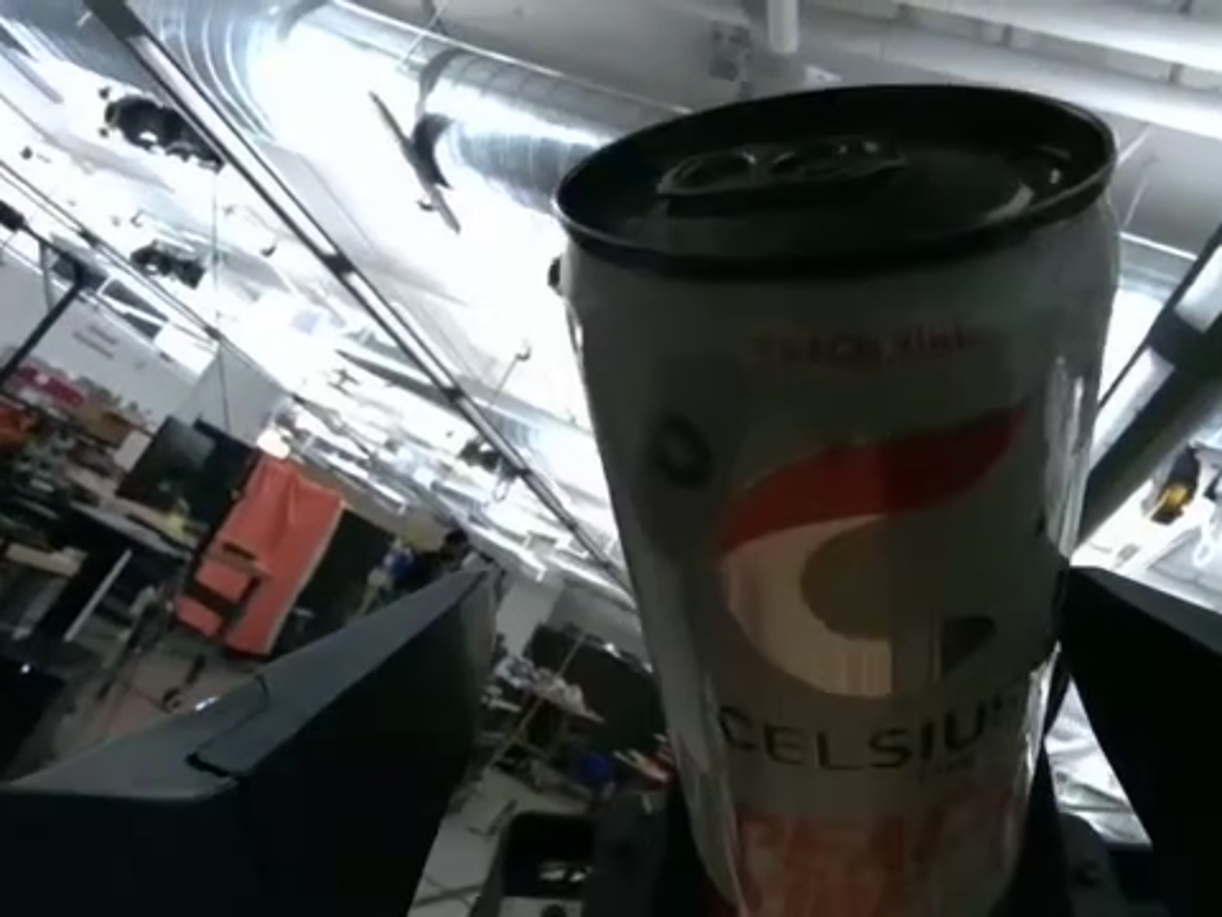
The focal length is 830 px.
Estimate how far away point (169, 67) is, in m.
3.000
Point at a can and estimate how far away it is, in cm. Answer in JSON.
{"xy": [841, 258], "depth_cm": 7.2}
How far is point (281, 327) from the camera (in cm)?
524.8
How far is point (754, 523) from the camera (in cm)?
8.4
